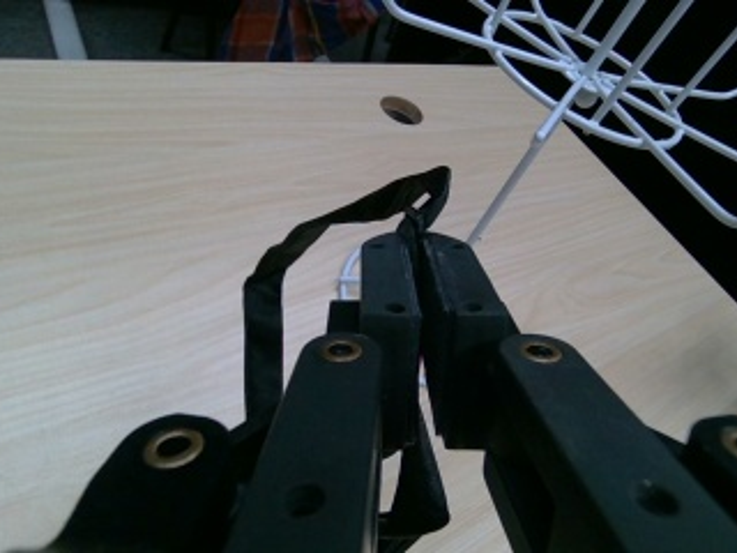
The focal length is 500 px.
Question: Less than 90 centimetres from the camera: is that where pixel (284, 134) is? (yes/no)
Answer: Yes

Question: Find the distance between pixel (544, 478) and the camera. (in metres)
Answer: ~0.061 metres

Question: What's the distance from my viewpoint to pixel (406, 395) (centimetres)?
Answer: ~8.5 centimetres

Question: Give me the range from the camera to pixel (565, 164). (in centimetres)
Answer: ~60.0 centimetres

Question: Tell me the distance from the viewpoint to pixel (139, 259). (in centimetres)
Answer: ~33.4 centimetres

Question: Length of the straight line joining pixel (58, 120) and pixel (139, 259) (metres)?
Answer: ~0.145 metres

